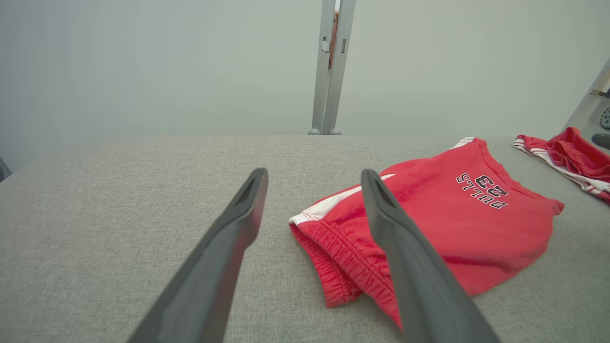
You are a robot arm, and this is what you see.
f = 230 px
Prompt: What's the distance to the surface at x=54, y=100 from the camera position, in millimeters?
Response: 608

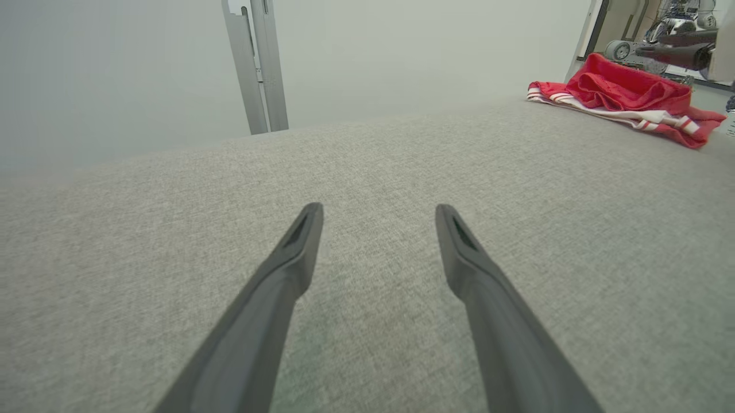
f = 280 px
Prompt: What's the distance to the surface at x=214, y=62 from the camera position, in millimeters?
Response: 484

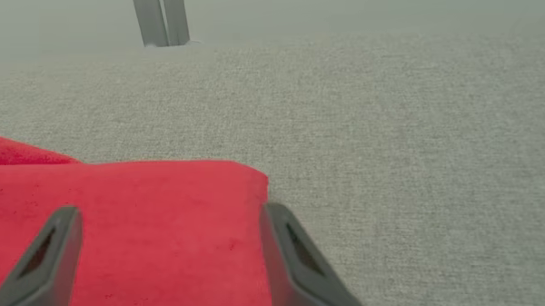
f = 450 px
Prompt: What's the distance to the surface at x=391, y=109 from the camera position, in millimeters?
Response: 283

